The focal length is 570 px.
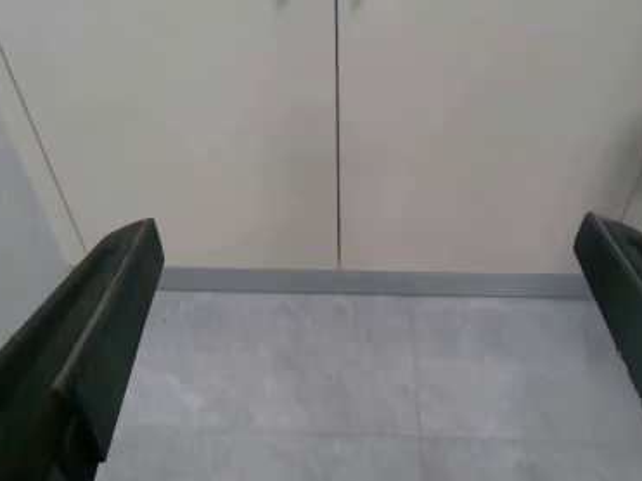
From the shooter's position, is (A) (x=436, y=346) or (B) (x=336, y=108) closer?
(B) (x=336, y=108)

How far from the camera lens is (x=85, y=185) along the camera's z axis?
0.818 metres

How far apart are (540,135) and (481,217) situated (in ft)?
0.481

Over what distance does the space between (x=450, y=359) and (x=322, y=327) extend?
214 millimetres

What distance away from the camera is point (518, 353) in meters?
0.886

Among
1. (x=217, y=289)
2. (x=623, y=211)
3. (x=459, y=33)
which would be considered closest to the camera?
(x=459, y=33)

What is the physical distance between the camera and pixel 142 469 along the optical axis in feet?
2.452

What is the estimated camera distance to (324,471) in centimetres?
74.2

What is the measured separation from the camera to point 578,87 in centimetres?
66.6

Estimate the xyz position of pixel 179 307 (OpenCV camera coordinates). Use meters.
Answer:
(-0.247, 0.117, 0.980)

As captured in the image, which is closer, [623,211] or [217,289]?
[623,211]

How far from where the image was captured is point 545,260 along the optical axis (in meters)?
0.861

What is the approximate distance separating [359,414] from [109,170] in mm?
497

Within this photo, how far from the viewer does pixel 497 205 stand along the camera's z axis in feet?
2.602

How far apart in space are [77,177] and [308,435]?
493mm

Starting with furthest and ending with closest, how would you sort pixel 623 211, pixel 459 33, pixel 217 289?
pixel 217 289 > pixel 623 211 > pixel 459 33

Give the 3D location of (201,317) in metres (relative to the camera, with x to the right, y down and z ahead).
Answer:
(-0.204, 0.133, 0.961)

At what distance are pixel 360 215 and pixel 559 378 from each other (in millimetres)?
397

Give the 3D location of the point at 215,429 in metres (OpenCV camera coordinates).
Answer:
(-0.150, 0.271, 0.793)

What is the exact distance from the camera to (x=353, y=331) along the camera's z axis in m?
0.932

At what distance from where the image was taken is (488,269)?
0.880 metres

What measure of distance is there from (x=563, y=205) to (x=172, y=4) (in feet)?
1.867

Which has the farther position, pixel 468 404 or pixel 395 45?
pixel 468 404
